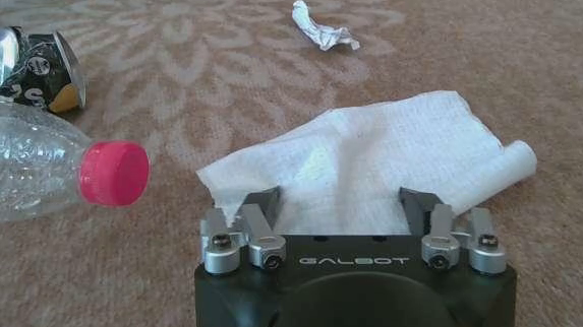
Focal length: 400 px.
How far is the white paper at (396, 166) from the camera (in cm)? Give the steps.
Physical size ≈ 18.1 cm
Endpoints: (214, 199), (525, 144)
Size in pixels = sqrt((525 - 214)^2 + (199 - 144)^2) = 316 px
Distance from the camera = focal length * physical size / size in pixels = 400 * 18.1 / 316 = 22.9 cm
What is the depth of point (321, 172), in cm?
22.6
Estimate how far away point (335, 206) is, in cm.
20.7
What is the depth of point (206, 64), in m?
0.33
